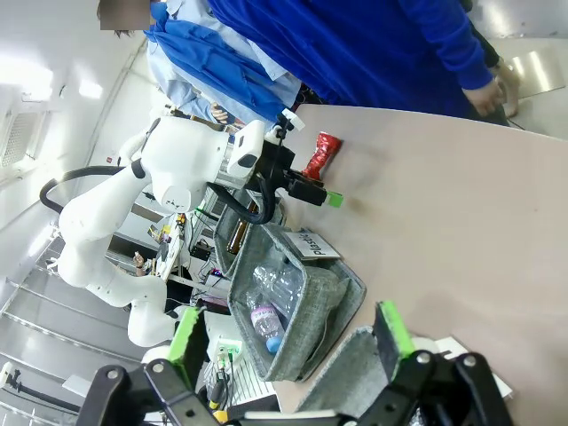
Depth reading at the spot at pixel <337, 66>, in inches? Digits only. -> 26.1
If you stretched a string from the spot at pixel <429, 264> straight to the spot at pixel <337, 66>, how long would it be, in inches? Digits only. -> 19.3
Estimate depth: the spot at pixel <118, 69>. (Unit: inches) Digits only. -> 162.7
